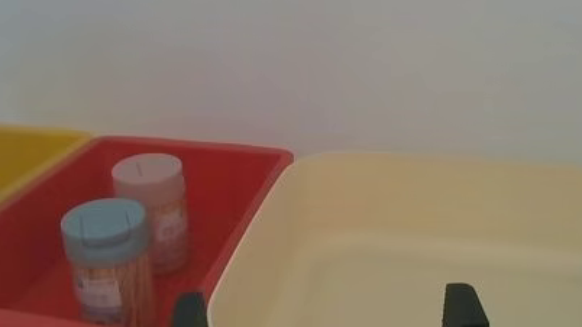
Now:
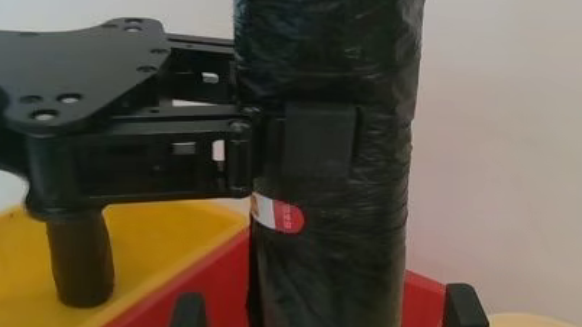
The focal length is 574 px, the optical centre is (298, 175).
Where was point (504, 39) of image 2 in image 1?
out of view
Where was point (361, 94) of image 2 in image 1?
moved
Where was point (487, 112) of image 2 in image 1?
[282, 3]
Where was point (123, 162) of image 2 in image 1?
moved
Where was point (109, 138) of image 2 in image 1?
moved
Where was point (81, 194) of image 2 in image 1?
moved
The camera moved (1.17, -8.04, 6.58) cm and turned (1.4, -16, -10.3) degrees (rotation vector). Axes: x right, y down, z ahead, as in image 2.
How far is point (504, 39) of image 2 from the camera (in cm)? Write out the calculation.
Same point in image 1: out of view, so can't triangulate
Depth ≈ 40.3 cm
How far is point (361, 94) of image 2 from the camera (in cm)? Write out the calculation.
Same point in image 1: it moved, so can't triangulate
Depth ≈ 13.8 cm
